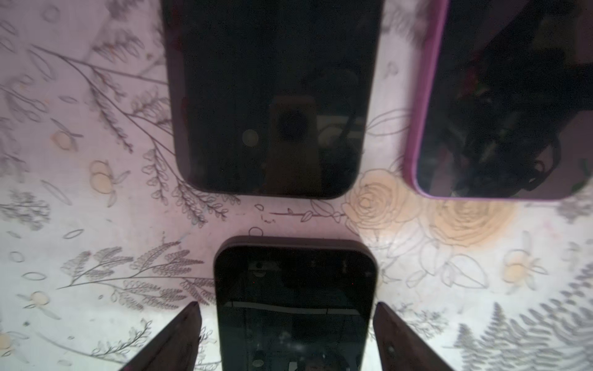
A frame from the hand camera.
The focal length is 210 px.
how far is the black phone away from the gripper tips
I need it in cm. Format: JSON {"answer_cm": 0.6}
